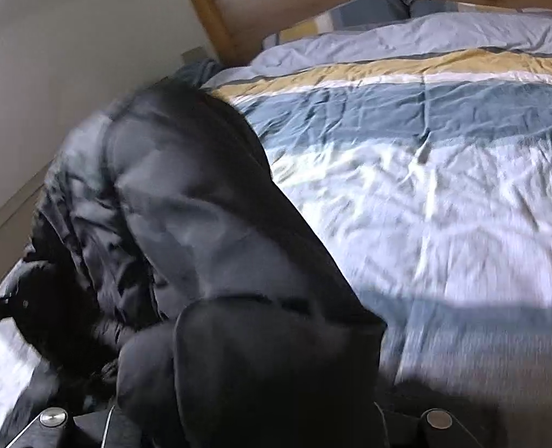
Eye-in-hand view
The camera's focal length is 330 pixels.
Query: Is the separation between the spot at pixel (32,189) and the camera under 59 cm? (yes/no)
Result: no
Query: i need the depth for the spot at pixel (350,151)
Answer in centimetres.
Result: It's roughly 56.7 cm from the lens.
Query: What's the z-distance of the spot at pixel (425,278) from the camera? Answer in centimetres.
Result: About 32.4 cm.
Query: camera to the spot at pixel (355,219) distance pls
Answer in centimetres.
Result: Close to 43.1 cm.
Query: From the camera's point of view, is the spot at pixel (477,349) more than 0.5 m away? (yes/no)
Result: no
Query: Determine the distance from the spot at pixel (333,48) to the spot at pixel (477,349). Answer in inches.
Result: 43.8 in
